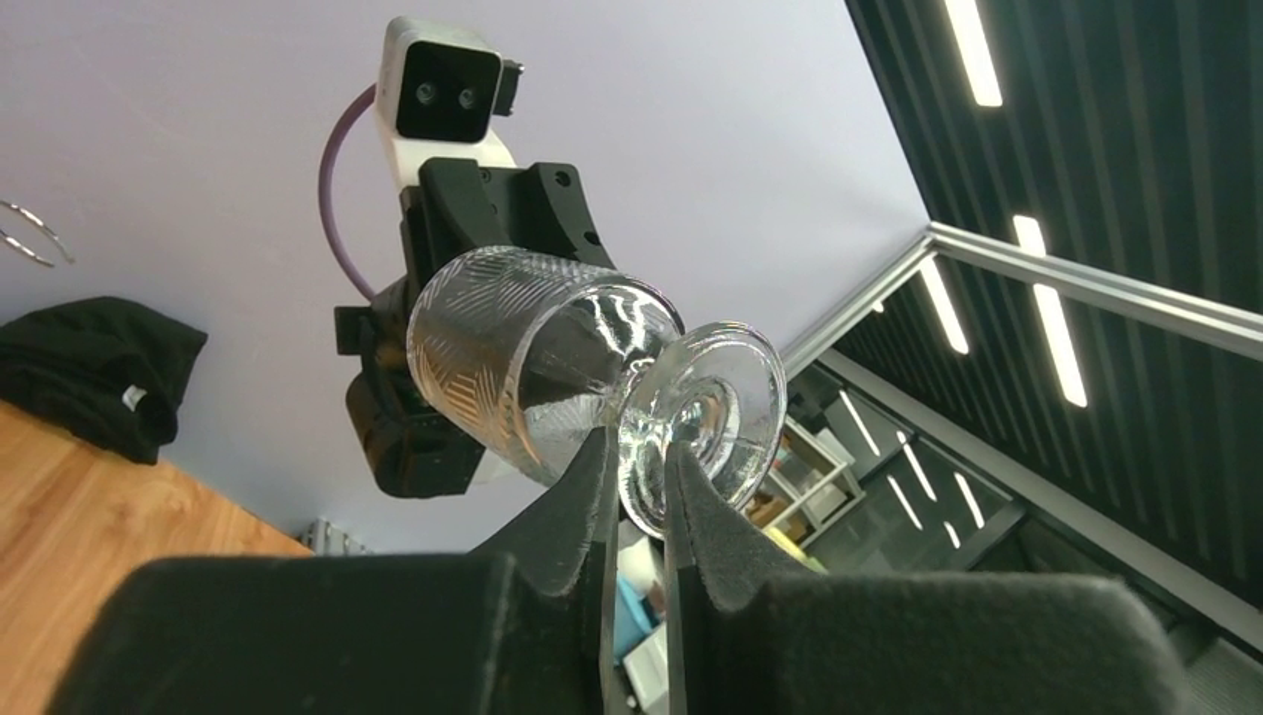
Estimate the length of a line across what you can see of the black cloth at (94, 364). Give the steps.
Actual size: about 13.6 cm
Edge pixels: (68, 428), (122, 299)
Size in pixels = sqrt((122 - 68)^2 + (428 - 299)^2) = 140 px
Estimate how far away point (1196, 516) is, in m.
3.053
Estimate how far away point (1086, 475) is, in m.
3.658
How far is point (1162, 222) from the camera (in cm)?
203.5
